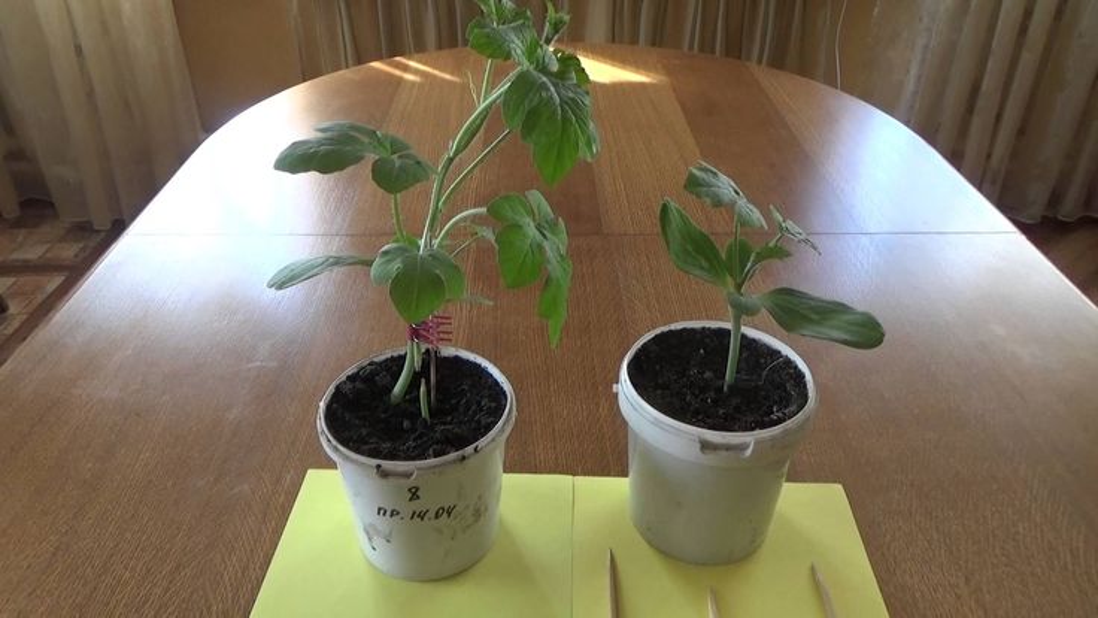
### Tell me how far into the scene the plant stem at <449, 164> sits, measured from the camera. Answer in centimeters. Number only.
78.1

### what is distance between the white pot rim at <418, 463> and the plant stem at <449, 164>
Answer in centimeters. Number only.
19.0

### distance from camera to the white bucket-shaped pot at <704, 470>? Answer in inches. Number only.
31.8

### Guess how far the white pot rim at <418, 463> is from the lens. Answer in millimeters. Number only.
778

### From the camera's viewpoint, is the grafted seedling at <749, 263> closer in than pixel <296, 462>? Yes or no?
yes

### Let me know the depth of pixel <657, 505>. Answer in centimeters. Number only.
85.9

